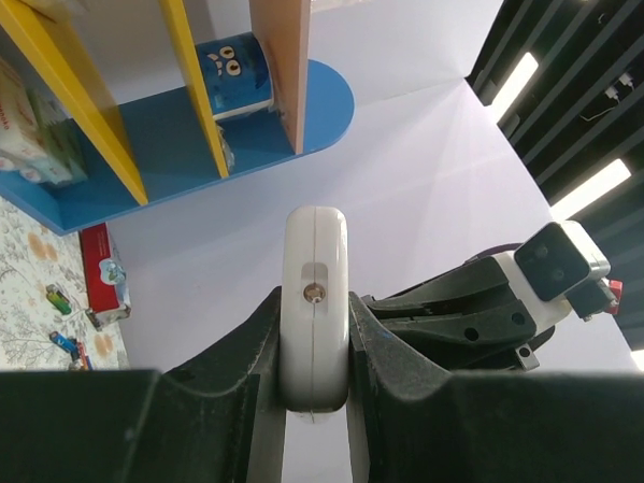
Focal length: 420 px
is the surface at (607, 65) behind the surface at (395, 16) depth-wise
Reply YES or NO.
YES
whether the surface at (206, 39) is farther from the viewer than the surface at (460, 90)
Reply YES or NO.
NO
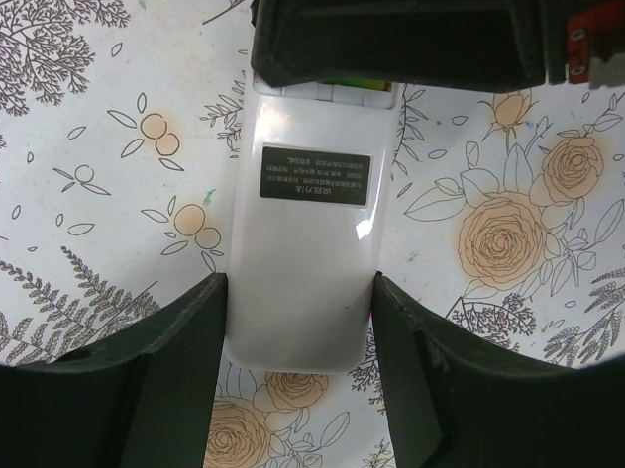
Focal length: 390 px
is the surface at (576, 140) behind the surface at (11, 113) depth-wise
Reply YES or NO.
YES
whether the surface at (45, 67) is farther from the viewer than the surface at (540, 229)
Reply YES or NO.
NO
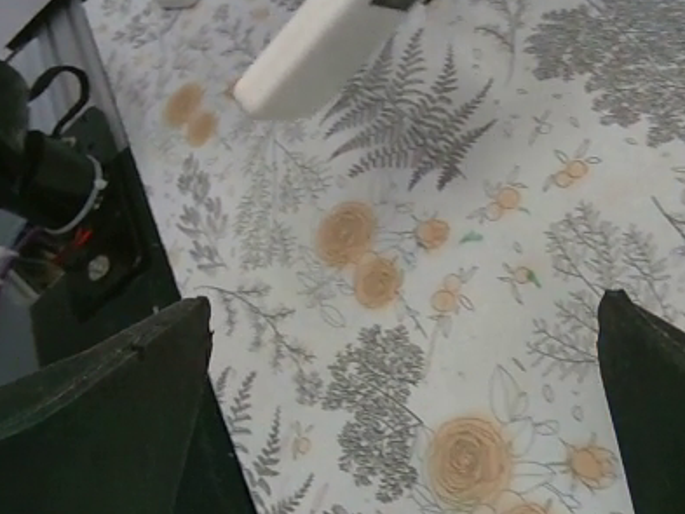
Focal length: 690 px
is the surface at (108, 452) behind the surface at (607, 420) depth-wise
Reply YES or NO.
NO
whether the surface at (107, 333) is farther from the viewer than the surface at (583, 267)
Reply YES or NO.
YES
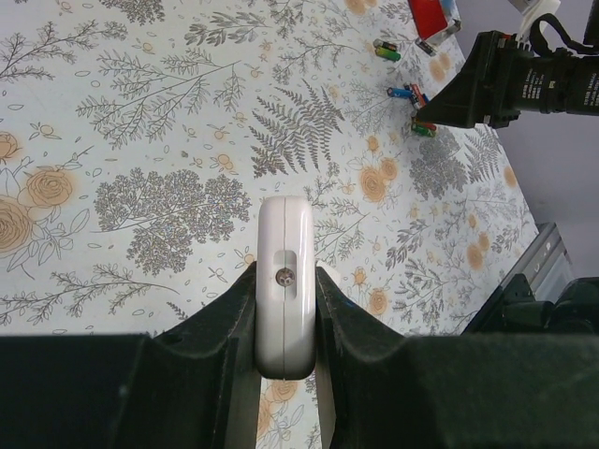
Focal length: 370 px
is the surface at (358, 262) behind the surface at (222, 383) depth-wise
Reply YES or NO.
YES
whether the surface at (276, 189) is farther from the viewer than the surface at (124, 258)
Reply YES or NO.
YES
